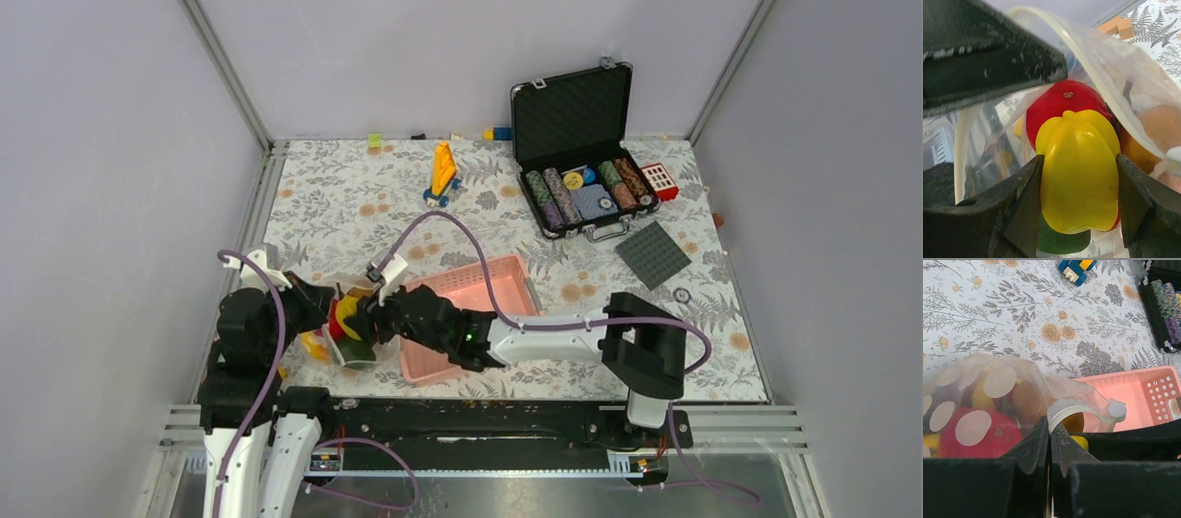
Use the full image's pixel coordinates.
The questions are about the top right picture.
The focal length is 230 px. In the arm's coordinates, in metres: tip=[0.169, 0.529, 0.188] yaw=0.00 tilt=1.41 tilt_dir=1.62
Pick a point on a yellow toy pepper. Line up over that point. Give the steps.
Yellow toy pepper: at (1078, 161)
Where the gripper would land: (1080, 160)
Gap right in the image ≈ 0.007 m
Gap up in the image ≈ -0.011 m
Image right, in the arm's axes = (cos(yaw), sin(yaw)) = (cos(0.00), sin(0.00)) = (1.000, 0.000)
Image up, in the arm's axes = (-sin(yaw), cos(yaw)) = (0.000, 1.000)
Move = gap right × image right + gap up × image up = 0.007 × (1.000, 0.000) + (-0.011) × (0.000, 1.000) = (0.007, -0.011) m
New position = tip + move = (0.169, 0.529) + (0.007, -0.011) = (0.176, 0.518) m
Length of the move = √(0.007² + (-0.011)²) = 0.013 m
Already lined up (within 0.02 m)? 0.013 < 0.02, so yes
